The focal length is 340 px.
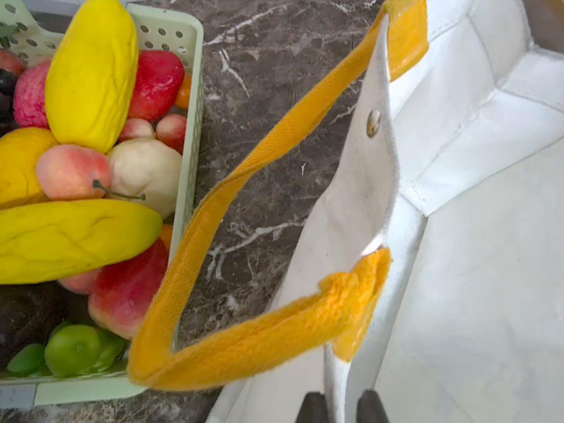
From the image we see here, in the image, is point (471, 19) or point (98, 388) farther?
point (98, 388)

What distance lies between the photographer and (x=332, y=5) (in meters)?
0.478

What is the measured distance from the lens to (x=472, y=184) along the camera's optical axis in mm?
273

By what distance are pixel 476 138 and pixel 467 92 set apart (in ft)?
0.122

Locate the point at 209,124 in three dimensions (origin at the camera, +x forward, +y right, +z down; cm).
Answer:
(39.0, -7.5, -8.8)

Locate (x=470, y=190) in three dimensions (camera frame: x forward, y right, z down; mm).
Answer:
(278, 169, -17)

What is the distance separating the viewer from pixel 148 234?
10.16 inches

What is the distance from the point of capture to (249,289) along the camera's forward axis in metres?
0.325

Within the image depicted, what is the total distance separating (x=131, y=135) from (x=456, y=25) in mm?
277

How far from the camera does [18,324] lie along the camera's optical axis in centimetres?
25.7

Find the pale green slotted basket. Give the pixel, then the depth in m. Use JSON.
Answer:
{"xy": [168, 23], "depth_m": 0.331}

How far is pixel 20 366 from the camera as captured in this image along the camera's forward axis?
0.254m

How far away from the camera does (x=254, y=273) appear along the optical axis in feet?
1.087

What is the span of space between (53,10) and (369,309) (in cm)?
37.3

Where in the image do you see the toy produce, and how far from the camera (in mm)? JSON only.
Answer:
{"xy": [90, 70], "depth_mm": 278}

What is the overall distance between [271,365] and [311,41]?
1.447ft

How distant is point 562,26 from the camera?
278 mm

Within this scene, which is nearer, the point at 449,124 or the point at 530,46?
the point at 530,46

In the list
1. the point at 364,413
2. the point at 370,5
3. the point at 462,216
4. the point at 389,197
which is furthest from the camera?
the point at 370,5
